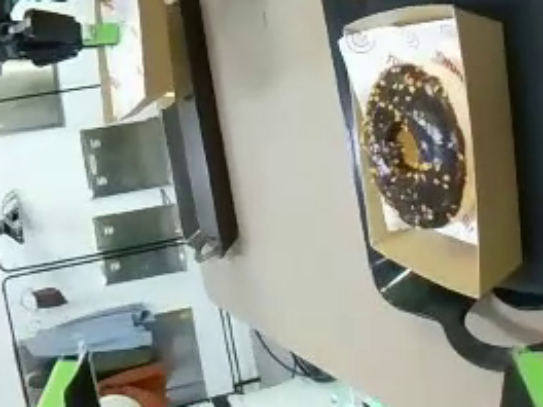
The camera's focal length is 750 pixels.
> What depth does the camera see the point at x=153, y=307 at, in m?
4.35 m.
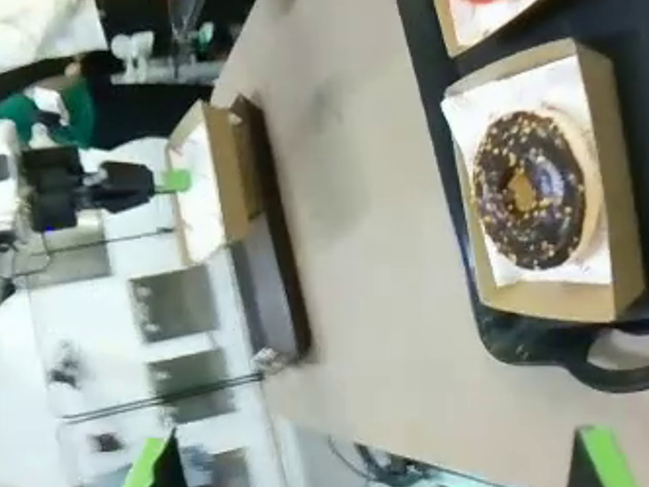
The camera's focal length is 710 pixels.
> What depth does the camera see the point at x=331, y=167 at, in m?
0.75 m.
